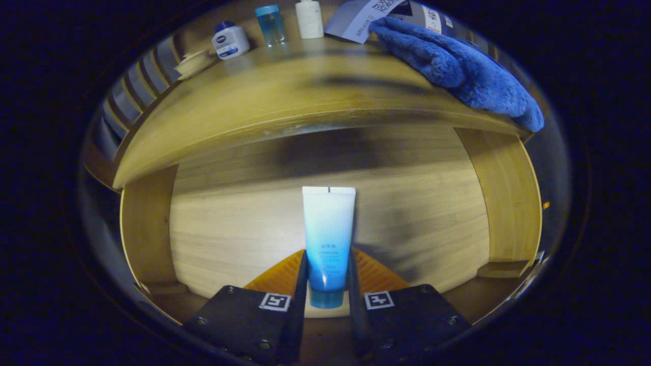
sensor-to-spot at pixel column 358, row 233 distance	183 mm
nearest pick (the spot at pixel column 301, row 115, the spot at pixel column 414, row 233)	the spot at pixel column 301, row 115
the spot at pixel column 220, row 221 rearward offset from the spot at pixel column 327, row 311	39 mm
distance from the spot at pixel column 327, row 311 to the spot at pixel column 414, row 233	156 mm
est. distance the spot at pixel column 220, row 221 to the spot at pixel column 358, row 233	182 mm
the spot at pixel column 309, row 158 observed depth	217 mm
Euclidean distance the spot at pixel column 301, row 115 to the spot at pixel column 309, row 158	128 mm
